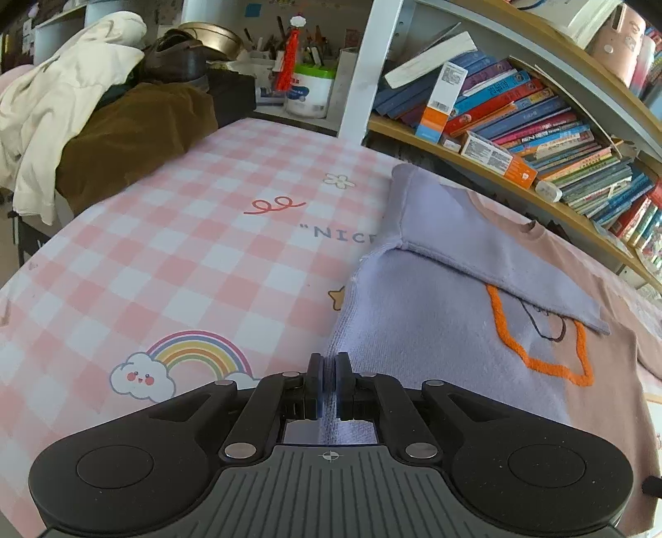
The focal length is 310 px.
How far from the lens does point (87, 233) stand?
0.676 ft

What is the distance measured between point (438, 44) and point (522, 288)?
36.8 cm

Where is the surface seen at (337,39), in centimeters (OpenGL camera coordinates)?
(1.2, 55.4, -53.3)

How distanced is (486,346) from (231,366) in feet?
0.587

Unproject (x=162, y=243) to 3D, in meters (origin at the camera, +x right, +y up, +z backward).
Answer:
(-0.136, 0.034, -0.221)

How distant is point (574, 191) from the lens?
1.507 feet

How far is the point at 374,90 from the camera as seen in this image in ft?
1.305

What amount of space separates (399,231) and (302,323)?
0.422 feet

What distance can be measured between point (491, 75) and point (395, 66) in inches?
7.10

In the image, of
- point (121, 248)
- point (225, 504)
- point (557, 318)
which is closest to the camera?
point (225, 504)

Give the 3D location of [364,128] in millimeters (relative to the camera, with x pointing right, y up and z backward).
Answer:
(52, 255, -454)

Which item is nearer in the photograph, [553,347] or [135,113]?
[553,347]

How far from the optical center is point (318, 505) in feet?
0.146

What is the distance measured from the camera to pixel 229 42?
1.379 feet

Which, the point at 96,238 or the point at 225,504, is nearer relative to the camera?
the point at 225,504

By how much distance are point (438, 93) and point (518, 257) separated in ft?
0.942

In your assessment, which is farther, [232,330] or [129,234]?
[129,234]

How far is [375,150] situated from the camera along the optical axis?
506 millimetres

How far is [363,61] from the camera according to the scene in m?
0.369

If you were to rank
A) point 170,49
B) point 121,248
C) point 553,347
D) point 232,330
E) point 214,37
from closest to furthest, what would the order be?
point 232,330, point 121,248, point 553,347, point 170,49, point 214,37

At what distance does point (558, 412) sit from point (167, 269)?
1.032 ft

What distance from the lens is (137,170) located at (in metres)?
0.260

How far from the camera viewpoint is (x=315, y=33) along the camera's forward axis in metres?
0.504
